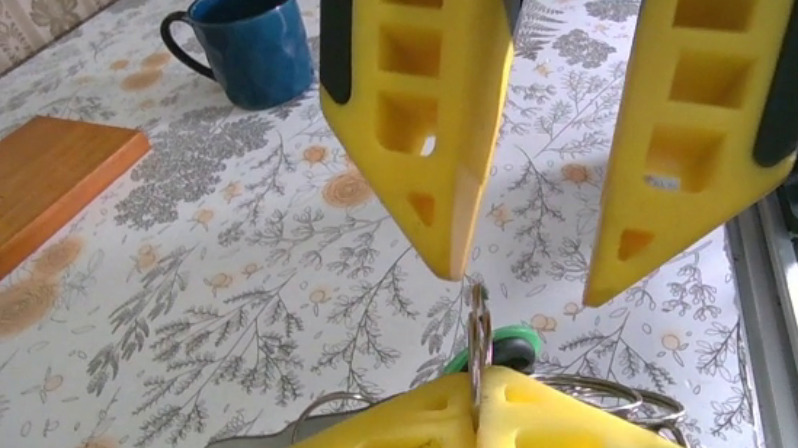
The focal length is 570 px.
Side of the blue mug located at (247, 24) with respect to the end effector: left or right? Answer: left
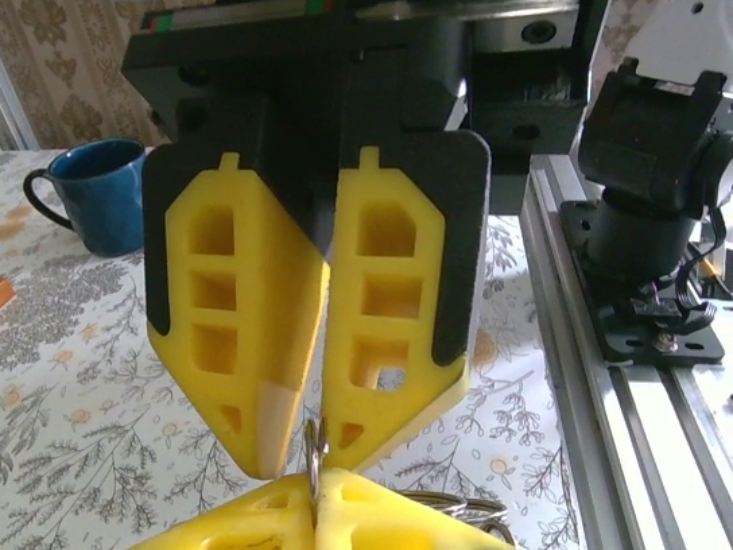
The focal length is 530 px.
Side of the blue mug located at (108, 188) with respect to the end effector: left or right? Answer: left
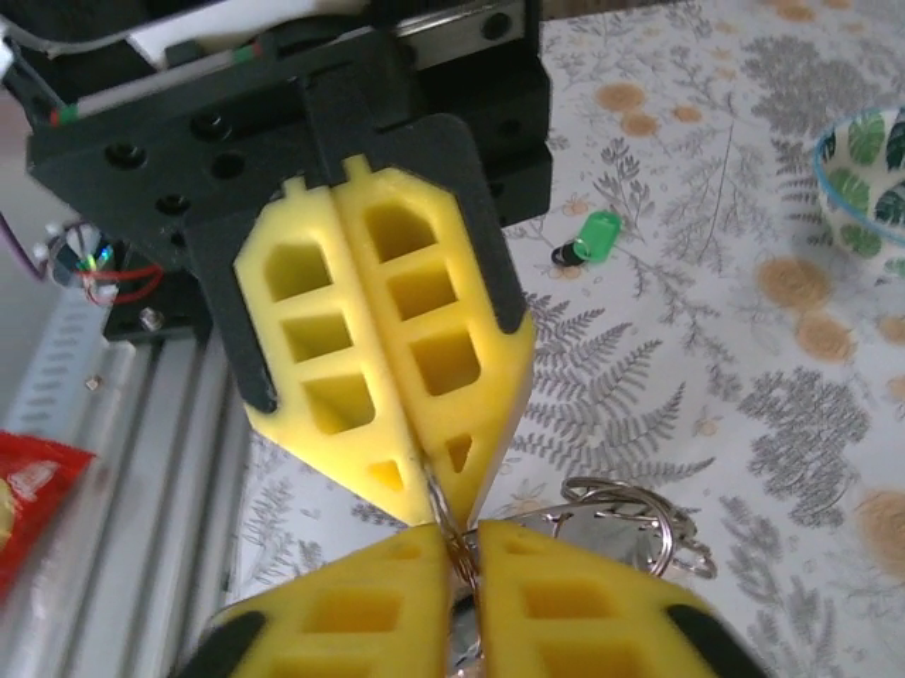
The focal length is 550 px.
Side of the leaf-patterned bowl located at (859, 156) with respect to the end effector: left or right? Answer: right
